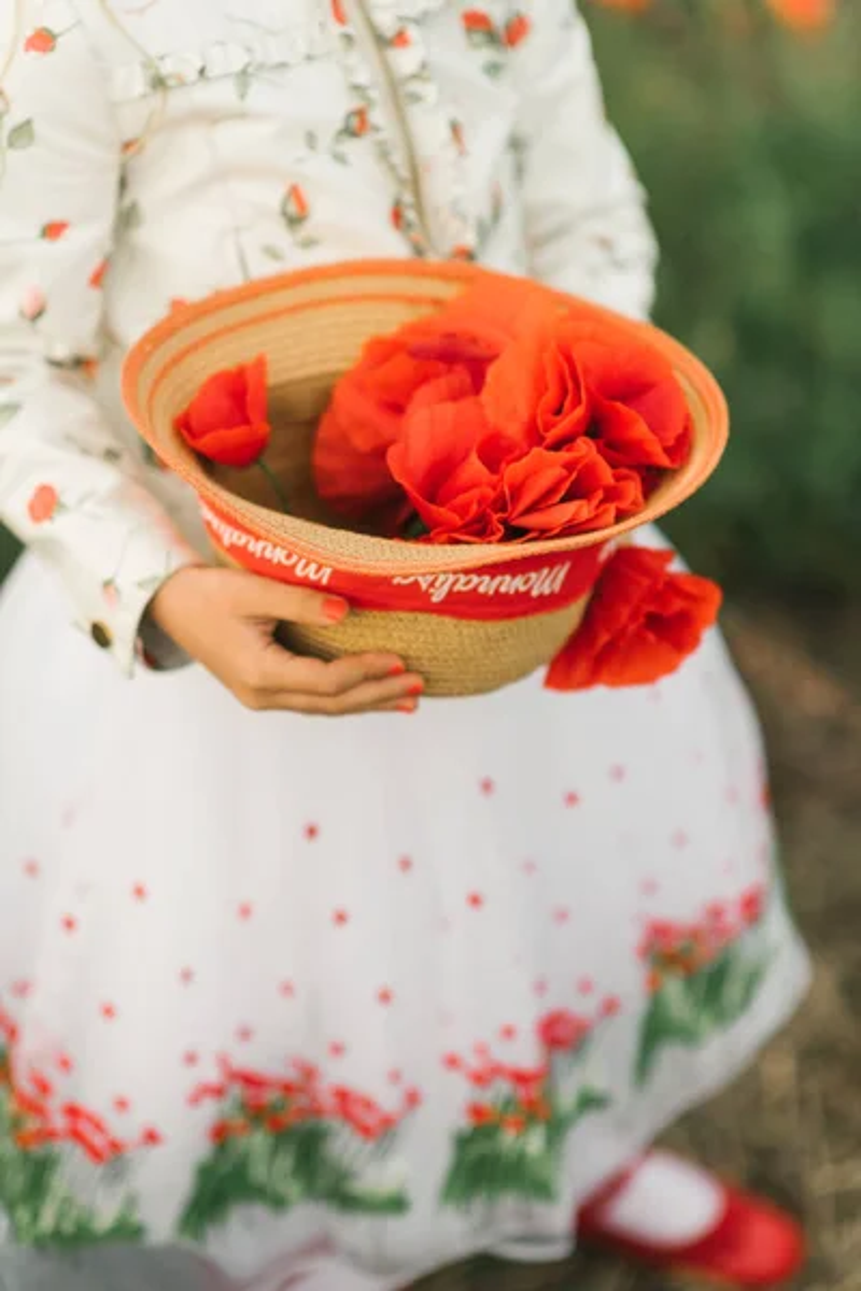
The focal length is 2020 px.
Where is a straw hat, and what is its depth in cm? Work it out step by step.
Position in the image: (382, 575)
Edge pixels: (153, 330), (584, 609)
Size in pixels = √((584 - 153)² + (609 - 330)²) = 513 px
Actual size ≈ 21.2 cm
Distance = focal length · actual size / size in pixels = 2020 · 21.2 / 513 = 83.5 cm
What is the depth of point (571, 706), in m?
1.029
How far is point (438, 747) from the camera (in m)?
0.985
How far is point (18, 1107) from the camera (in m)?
1.022
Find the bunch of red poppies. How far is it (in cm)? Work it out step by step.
Position in the image: (500, 422)
Edge pixels: (315, 448), (685, 405)
Size in pixels = √((685 - 315)² + (448 - 405)²) = 372 px
Actual size ≈ 14.9 cm
Distance = focal length · actual size / size in pixels = 2020 · 14.9 / 372 = 80.9 cm
